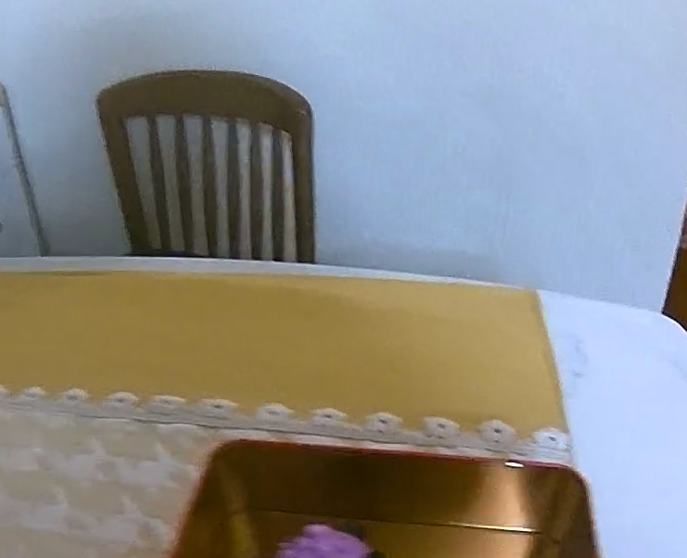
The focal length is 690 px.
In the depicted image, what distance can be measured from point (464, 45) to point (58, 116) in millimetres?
753

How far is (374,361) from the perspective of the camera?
0.47 metres

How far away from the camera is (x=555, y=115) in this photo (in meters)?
1.17

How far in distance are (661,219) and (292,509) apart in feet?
3.71

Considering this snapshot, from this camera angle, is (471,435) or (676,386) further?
(676,386)

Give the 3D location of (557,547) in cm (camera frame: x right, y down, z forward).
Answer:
(11.1, 12.9, 31.6)

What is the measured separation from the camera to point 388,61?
1.15 meters

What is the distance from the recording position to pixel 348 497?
13.05 inches

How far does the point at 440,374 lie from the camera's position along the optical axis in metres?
0.46

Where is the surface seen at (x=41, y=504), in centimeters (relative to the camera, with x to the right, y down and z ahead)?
(-17.8, 12.8, 36.2)

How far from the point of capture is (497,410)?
432 millimetres

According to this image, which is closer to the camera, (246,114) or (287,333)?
(287,333)

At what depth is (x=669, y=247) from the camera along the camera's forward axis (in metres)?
1.26

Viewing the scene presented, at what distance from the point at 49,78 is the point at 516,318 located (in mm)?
1048

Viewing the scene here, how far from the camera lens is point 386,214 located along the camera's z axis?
1.30m

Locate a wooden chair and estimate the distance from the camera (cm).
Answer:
[204, 166], 123.3 cm

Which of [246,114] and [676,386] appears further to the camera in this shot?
[246,114]

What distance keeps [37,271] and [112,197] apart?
0.75 m
